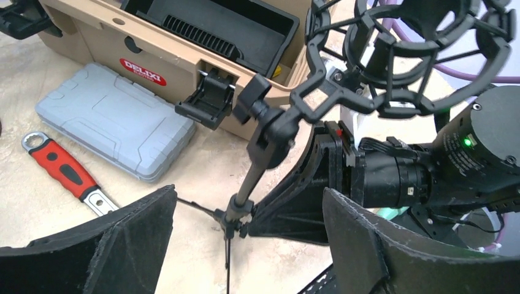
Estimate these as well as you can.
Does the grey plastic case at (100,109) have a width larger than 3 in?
yes

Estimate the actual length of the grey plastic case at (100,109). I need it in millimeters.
My estimate is 197 mm.

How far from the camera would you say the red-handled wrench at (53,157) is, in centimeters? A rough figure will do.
It's 37 cm away.

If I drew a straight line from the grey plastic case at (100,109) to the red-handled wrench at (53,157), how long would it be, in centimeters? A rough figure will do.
roughly 9 cm

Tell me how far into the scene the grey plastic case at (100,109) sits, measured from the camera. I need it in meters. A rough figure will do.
I'd say 0.38 m.

